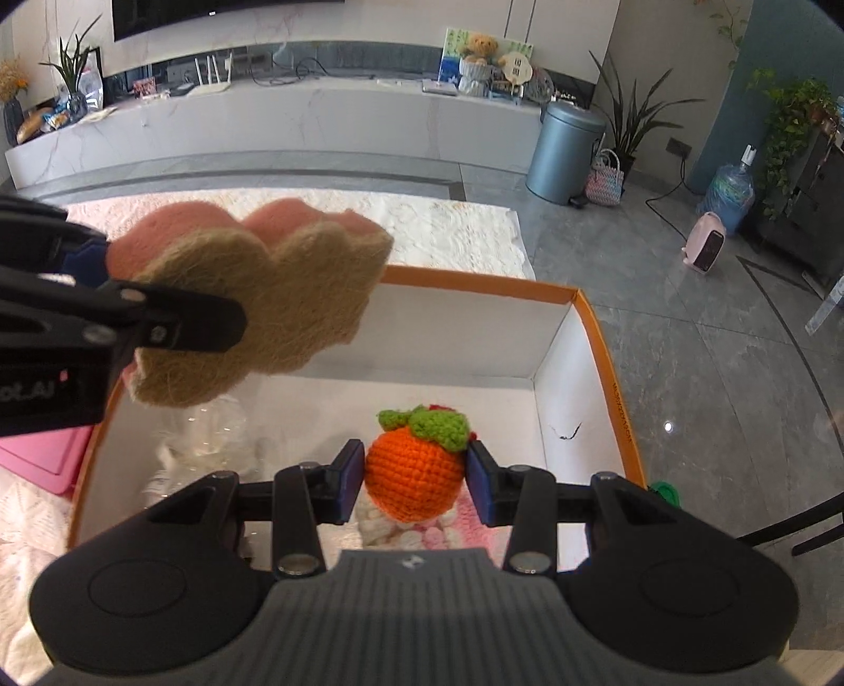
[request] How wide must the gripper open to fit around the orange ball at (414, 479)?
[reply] I'd estimate 32 mm.
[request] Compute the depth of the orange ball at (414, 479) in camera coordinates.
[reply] The depth is 118 mm.
